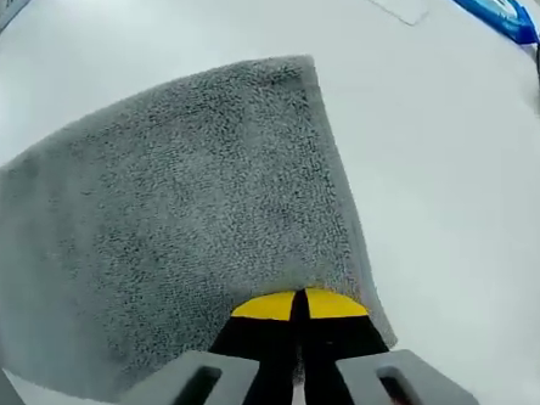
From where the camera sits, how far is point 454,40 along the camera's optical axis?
0.160 m

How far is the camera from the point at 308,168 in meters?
0.124

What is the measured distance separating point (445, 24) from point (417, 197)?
194 millimetres

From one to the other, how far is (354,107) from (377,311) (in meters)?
0.120

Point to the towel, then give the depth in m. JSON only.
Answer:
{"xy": [169, 220], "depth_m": 0.121}

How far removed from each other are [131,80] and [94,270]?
0.430 feet

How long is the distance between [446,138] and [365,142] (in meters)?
0.065

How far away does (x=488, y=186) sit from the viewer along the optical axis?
0.134m

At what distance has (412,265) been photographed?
12.8cm

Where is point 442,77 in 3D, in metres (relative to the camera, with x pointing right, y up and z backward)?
(0.135, 0.096, -0.151)

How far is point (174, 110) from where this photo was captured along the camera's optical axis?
0.426 feet

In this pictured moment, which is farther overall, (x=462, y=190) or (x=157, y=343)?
(x=462, y=190)

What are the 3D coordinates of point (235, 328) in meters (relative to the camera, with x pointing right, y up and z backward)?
(-0.013, -0.044, -0.081)

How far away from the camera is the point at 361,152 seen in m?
0.140

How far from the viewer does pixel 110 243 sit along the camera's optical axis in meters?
0.121

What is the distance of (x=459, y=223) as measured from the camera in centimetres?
13.1
